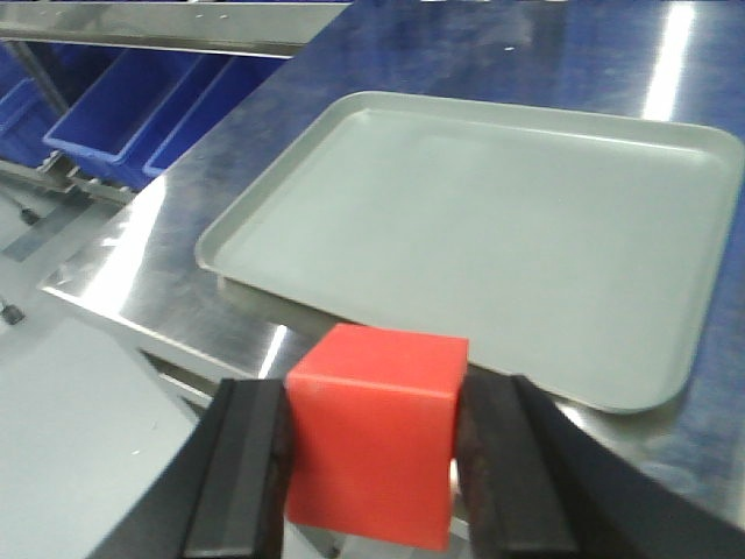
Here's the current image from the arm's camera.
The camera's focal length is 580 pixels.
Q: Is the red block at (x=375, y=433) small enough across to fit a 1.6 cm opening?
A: No.
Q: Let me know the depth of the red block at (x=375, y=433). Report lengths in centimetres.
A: Approx. 10.7 cm.
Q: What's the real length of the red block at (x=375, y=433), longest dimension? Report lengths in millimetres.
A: Approx. 45 mm.
